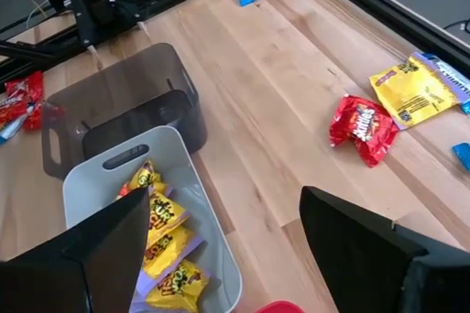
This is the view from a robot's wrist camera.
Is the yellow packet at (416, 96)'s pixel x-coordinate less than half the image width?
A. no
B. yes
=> A. no
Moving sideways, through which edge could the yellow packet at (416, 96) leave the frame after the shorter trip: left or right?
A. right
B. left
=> A. right
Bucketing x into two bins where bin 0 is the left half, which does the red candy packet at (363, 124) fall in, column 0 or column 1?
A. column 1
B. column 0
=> A. column 1
